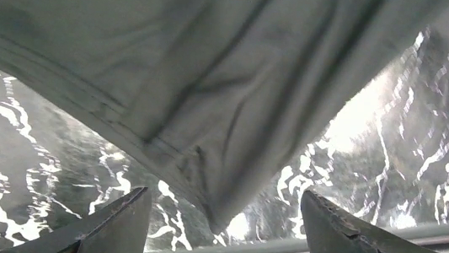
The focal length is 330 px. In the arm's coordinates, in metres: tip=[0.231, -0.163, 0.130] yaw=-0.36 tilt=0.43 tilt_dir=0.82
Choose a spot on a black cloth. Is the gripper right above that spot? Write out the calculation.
Black cloth: at (209, 60)
Spot straight below the gripper: (201, 110)
Gap right in the image ≈ 0.006 m
Gap up in the image ≈ 0.039 m
Image right, in the arm's axes = (cos(yaw), sin(yaw)) = (cos(-0.36), sin(-0.36)) = (0.936, -0.352)
Image up, in the arm's axes = (-sin(yaw), cos(yaw)) = (0.352, 0.936)
Move = gap right × image right + gap up × image up = 0.006 × (0.936, -0.352) + 0.039 × (0.352, 0.936) = (0.019, 0.034) m
Target = tip + move = (0.231, -0.163) + (0.019, 0.034) = (0.250, -0.129) m
Length of the move = √(0.019² + 0.034²) = 0.039 m
Lined up (within 0.02 m)? 0.039 ≥ 0.02, so no
